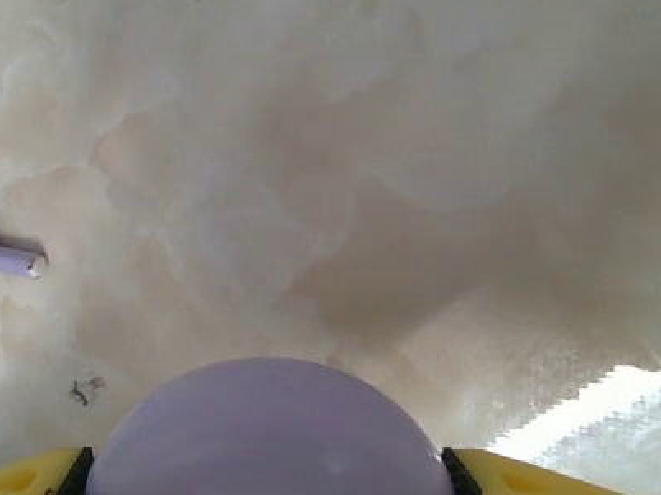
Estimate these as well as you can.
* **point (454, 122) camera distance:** 10.2 centimetres
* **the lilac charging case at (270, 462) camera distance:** 7.4 centimetres
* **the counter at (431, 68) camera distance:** 10.0 centimetres
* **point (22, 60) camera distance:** 12.6 centimetres
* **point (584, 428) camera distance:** 11.6 centimetres
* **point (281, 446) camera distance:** 7.4 centimetres
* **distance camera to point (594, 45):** 9.1 centimetres
